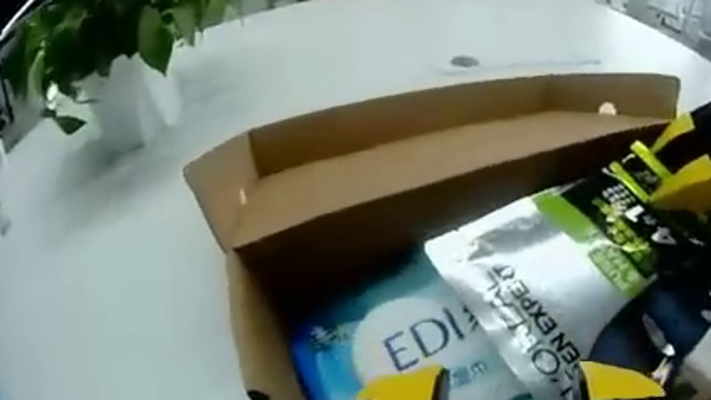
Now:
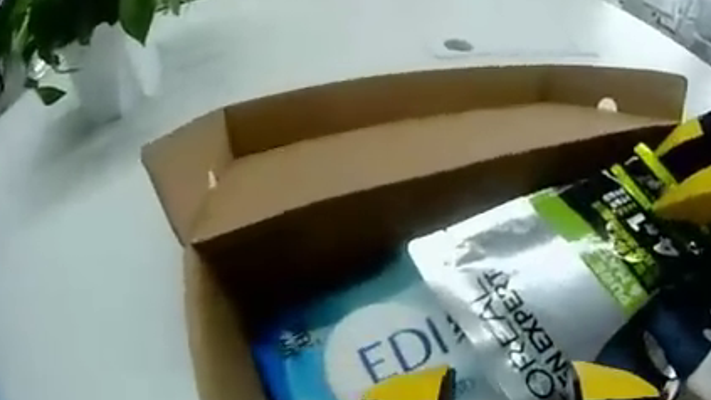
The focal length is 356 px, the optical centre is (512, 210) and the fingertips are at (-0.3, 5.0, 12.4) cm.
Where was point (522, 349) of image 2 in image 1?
[529, 331]
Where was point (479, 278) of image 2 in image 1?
[489, 271]
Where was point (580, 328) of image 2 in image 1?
[582, 312]
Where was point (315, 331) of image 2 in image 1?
[343, 326]
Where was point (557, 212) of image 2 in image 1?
[559, 209]
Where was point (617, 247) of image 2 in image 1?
[615, 238]
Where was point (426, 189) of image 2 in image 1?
[438, 193]
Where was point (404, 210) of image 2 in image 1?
[419, 214]
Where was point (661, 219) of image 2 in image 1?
[659, 210]
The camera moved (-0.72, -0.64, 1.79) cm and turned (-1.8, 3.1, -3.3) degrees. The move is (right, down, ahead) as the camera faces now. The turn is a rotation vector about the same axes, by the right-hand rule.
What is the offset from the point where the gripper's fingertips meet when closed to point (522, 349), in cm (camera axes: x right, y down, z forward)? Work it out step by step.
Match in image 1: (529, 331)
Lens distortion: too large to triangulate
Estimated depth ≈ 13.4 cm
Right of the camera ≈ 0.4 cm
Down from the camera ≈ 5.5 cm
From the fingertips = (right, down, depth) - fingertips = (0.4, 5.5, 13.4) - (-0.3, 5.0, 12.4) = (0.7, 0.5, 1.0) cm
Between the fingers? maybe
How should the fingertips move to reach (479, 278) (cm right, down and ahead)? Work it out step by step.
Match in image 1: (489, 271)
Lens distortion: small
Without the rotation = (489, 271) rotated by (1.8, -3.1, 3.3) degrees = (467, 258)
Disparity in y = 258 - 278 = -20 px
Pixels from centre = 258 - 210 = 48 px
Depth = (focal length × move down - pixels from centre × move ahead) / disparity = (356 × (-0.64) - 48 × 1.79) / (-20) = (-227.84 - 85.92) / (-20) = -313.76 / (-20) = 15.7 cm
Right of the camera = (x - centre x) × depth / focal length = (479 - 512) × 15.7 / 356 = -1.5 cm
Down from the camera = (y - centre y) × depth / focal length = (278 - 210) × 15.7 / 356 = 3.0 cm
From the fingertips = (right, down, depth) - fingertips = (-1.5, 3.0, 15.7) - (-0.3, 5.0, 12.4) = (-1.2, -2.0, 3.3) cm
Between the fingers? no
